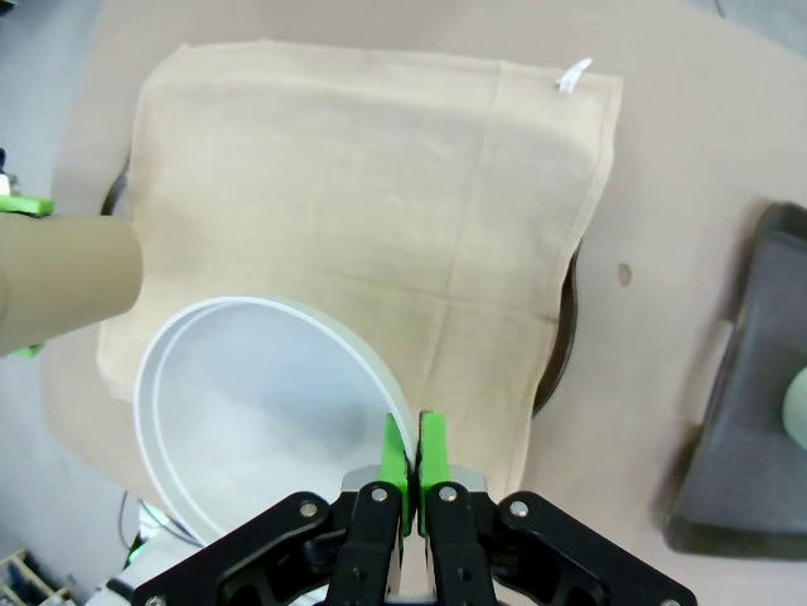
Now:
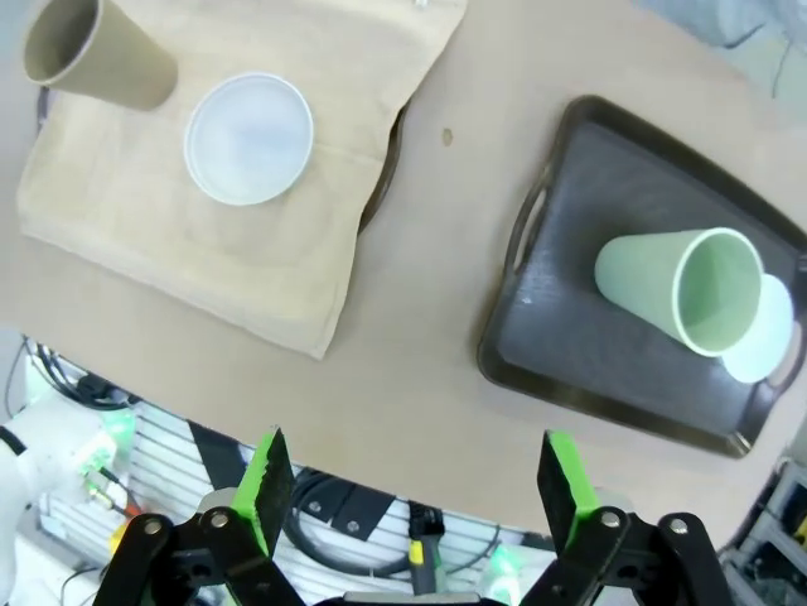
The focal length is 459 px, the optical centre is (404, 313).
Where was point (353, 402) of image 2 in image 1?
hidden
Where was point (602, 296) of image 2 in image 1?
[788, 437]
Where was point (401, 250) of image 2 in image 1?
[577, 421]
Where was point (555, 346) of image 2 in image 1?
[738, 496]
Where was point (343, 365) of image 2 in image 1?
hidden
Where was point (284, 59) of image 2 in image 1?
[402, 188]
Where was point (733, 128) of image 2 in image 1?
out of view
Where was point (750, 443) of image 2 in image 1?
out of view
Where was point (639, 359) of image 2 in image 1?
out of view
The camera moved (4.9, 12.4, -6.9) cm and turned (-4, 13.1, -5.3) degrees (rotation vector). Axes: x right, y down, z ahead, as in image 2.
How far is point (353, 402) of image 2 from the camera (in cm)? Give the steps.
In image 1: hidden, so can't triangulate
Depth by eye ≈ 44.8 cm
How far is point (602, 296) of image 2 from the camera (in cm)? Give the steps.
In image 1: (788, 437)
Lens distortion: too large to triangulate
Depth by eye ≈ 42.4 cm
